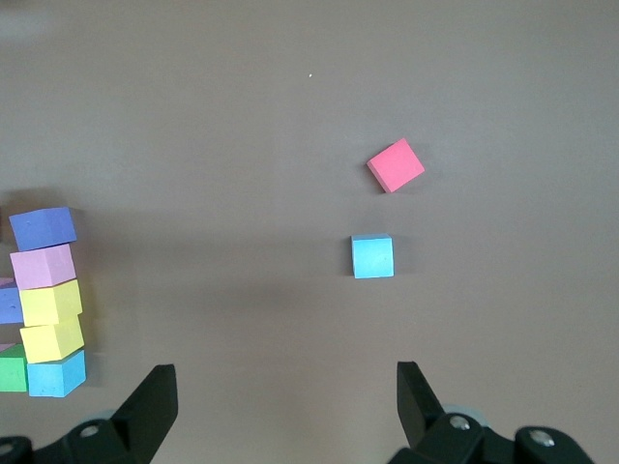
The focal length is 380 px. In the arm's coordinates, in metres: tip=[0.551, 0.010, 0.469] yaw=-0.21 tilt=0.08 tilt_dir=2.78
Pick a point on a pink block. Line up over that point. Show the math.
Pink block: pixel (397, 164)
Going straight down, the gripper lands at: (326, 240)
Gap right in the image ≈ 0.108 m
Gap up in the image ≈ 0.118 m
Image right, in the arm's axes = (cos(yaw), sin(yaw)) = (cos(-0.21), sin(-0.21)) = (0.978, -0.208)
Image up, in the arm's axes = (-sin(yaw), cos(yaw)) = (0.208, 0.978)
Move = gap right × image right + gap up × image up = 0.108 × (0.978, -0.208) + 0.118 × (0.208, 0.978) = (0.130, 0.093) m
New position = tip + move = (0.551, 0.010) + (0.130, 0.093) = (0.681, 0.103) m
Distance to move = √(0.130² + 0.093²) = 0.160 m
Lined up to begin with (within 0.02 m)? 0.160 ≥ 0.02, so no
